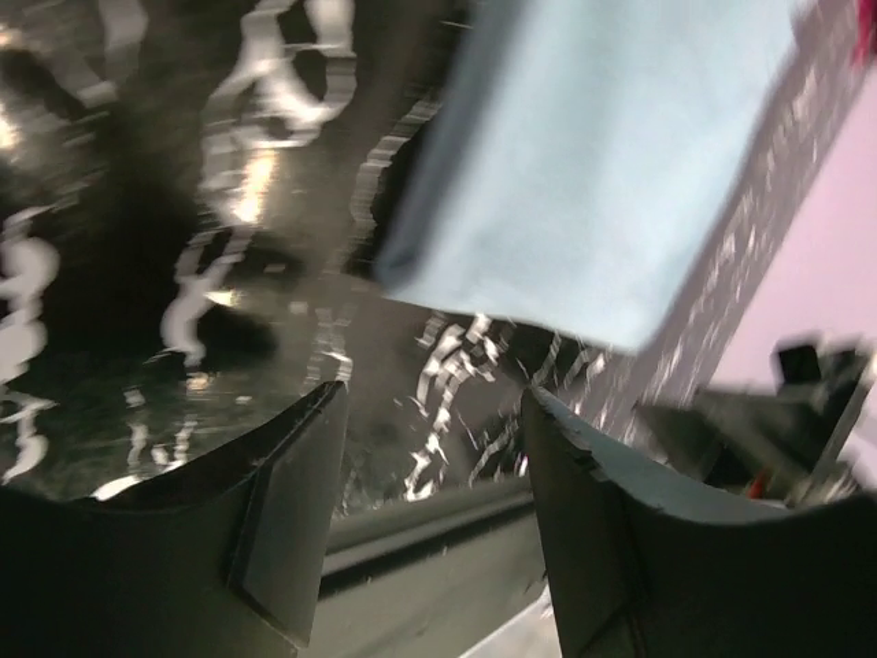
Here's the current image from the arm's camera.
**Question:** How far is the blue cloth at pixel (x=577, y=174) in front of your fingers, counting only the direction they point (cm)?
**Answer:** The blue cloth at pixel (x=577, y=174): 9.9 cm.

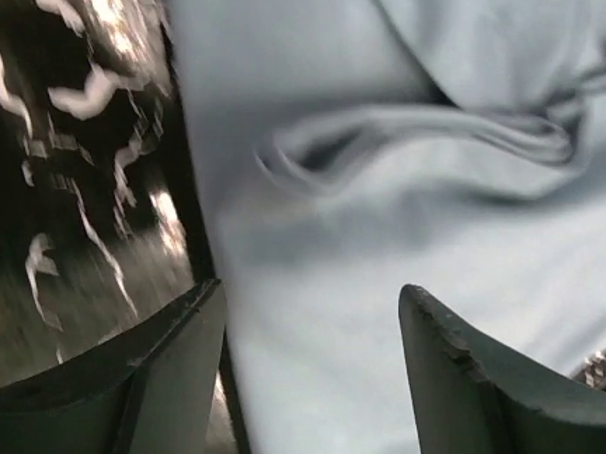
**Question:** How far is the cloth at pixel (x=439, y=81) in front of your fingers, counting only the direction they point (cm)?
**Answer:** The cloth at pixel (x=439, y=81): 7.2 cm.

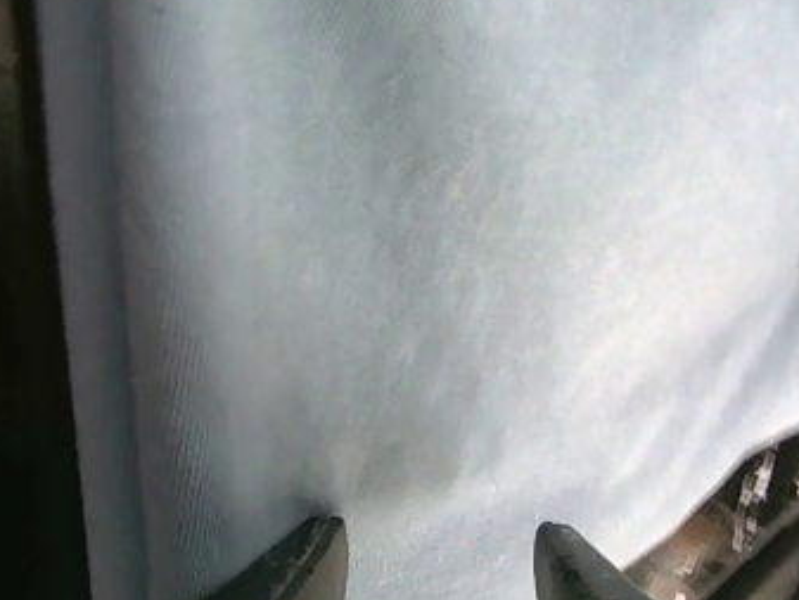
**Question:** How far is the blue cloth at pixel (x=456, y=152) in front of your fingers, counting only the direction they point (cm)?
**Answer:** The blue cloth at pixel (x=456, y=152): 3.2 cm.

